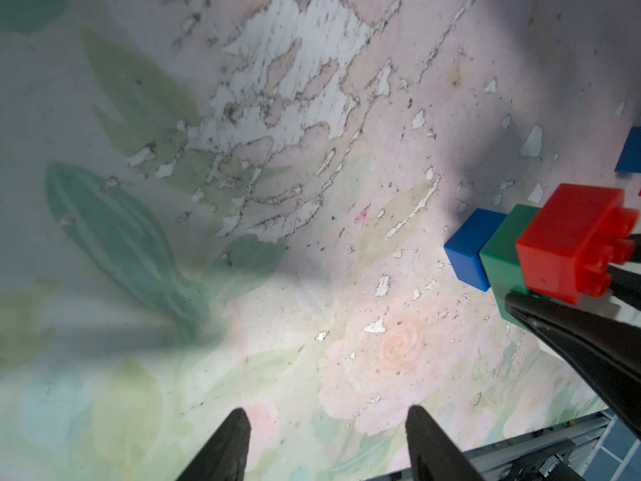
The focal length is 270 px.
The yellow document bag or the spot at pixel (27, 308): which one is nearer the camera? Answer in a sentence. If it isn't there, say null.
null
Does this frame include the green brick? Reply YES or NO.
YES
